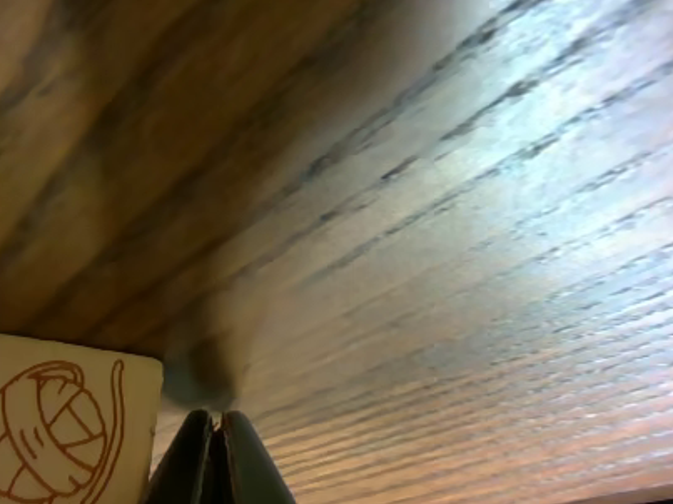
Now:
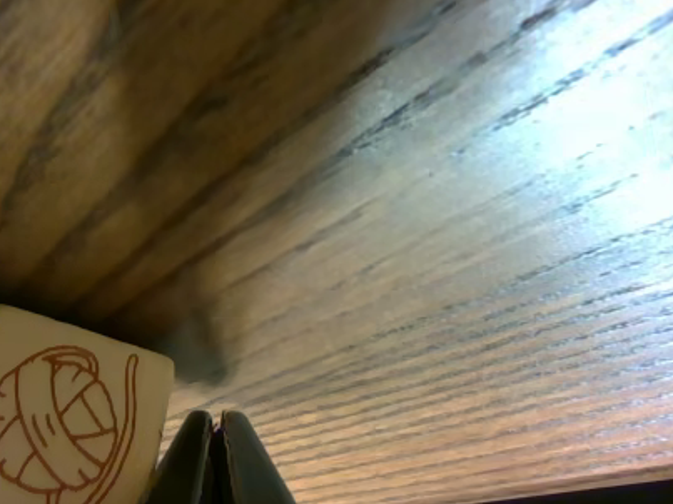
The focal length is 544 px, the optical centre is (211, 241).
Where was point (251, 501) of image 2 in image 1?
on the gripper
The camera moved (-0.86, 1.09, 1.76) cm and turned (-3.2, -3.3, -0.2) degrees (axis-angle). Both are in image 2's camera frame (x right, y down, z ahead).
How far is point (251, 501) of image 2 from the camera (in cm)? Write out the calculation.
Same point in image 1: it moves with the camera, so can't triangulate
Estimated depth ~ 6.2 cm
